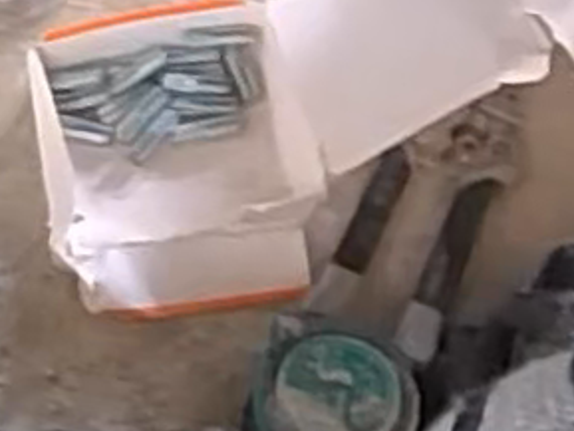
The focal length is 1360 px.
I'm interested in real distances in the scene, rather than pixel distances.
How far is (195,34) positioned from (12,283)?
142mm

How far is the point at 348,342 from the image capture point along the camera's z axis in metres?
0.53

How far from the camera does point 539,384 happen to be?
0.20m

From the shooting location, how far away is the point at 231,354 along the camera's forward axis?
0.56 metres

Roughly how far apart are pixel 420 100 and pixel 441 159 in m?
0.05

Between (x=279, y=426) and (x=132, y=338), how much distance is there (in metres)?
0.09

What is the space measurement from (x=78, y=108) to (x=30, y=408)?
139mm

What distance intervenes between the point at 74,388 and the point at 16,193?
3.72 inches

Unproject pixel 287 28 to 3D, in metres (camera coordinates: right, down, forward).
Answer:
(0.000, -0.083, 0.606)

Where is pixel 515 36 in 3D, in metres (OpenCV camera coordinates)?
(0.091, -0.072, 0.553)

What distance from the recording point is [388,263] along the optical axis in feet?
1.96

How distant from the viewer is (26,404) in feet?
1.83

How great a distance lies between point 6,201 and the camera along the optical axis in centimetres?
59.7

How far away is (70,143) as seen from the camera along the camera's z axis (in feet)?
1.97

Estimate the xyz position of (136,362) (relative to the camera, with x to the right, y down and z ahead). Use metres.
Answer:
(-0.063, 0.061, 0.568)

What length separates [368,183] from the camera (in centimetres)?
59.5

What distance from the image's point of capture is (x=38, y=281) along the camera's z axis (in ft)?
1.92

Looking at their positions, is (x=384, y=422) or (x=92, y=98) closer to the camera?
(x=384, y=422)

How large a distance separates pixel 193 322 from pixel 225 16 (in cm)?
14.8

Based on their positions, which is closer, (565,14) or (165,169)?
(565,14)
